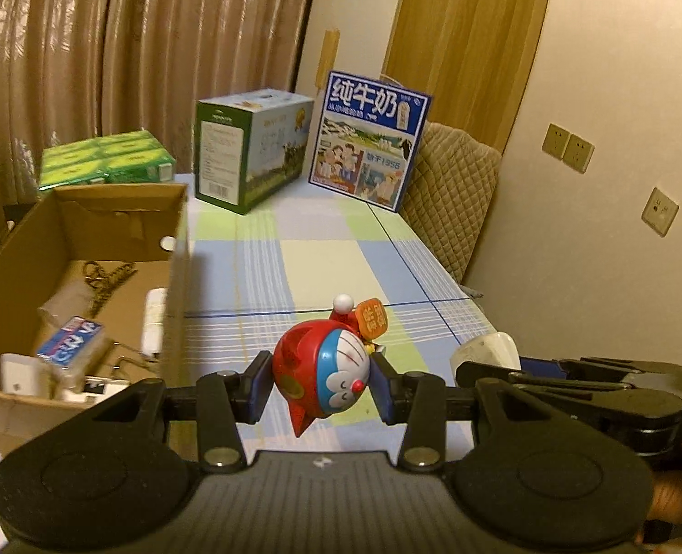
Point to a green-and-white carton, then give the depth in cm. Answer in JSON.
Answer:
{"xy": [251, 145], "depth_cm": 54.5}

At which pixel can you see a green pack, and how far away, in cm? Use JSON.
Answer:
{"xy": [103, 161], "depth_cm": 48.8}

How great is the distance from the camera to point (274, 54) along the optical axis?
1.292m

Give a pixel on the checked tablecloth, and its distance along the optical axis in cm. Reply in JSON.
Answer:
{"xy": [331, 269], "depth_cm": 54.9}

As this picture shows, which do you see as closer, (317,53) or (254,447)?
(254,447)

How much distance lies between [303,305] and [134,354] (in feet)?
0.767

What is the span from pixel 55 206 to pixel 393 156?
64.5cm

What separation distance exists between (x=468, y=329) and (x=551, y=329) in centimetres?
56.5

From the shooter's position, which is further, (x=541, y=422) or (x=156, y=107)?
(x=156, y=107)

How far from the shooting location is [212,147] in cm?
56.0

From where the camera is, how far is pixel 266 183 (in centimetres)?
66.1

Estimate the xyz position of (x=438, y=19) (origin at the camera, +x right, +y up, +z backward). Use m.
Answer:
(0.253, 0.638, -0.644)

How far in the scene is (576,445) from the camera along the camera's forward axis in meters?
0.054

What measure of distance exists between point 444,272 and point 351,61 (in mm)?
671

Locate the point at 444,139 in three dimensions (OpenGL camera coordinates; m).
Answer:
(0.280, 0.364, -0.831)

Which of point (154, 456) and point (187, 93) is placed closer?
point (154, 456)

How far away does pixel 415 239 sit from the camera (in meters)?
0.696

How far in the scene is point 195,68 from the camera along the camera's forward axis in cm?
116.4

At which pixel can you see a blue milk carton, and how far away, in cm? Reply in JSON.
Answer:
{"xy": [367, 141], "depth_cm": 70.1}

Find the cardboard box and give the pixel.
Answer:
[180, 241]

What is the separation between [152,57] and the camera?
1.065m

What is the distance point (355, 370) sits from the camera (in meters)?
0.131

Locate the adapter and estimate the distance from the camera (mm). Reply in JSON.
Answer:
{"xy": [486, 353], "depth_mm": 196}
